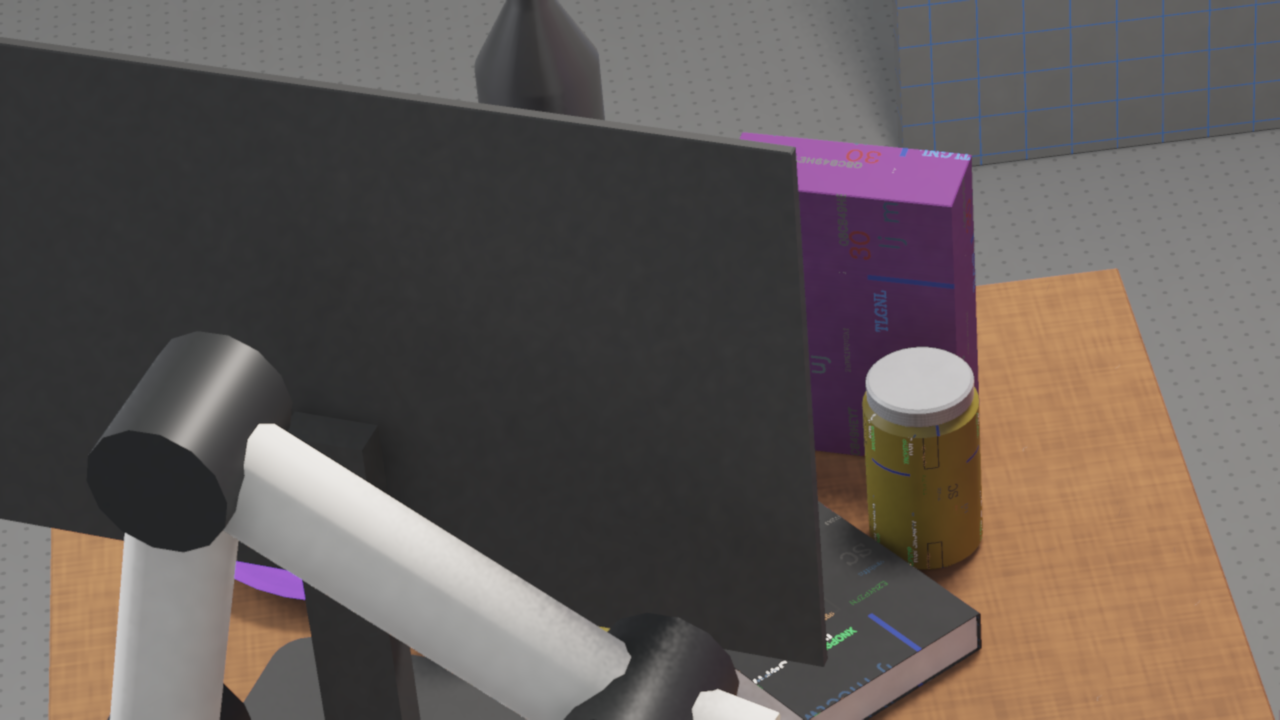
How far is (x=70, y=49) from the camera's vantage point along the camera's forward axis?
7.736 ft

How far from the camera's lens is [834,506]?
279.7 cm

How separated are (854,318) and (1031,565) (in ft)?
0.677

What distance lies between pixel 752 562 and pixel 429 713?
1.072ft

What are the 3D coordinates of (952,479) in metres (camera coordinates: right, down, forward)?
(0.207, 0.079, 2.687)

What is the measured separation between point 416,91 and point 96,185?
2.035 m

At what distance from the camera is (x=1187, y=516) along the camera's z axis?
108.68 inches

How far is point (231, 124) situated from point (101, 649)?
52.8 centimetres

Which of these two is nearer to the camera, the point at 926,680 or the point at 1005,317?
the point at 926,680

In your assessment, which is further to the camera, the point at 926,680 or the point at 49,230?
the point at 926,680

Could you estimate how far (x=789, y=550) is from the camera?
7.856 feet

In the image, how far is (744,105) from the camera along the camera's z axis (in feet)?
14.319

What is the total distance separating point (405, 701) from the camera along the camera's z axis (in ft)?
8.401

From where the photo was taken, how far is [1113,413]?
2.856m

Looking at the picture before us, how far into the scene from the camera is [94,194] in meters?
2.415

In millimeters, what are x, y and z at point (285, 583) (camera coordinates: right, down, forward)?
(-240, 151, 2748)

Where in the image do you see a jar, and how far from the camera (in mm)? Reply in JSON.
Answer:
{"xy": [923, 457], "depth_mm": 2670}
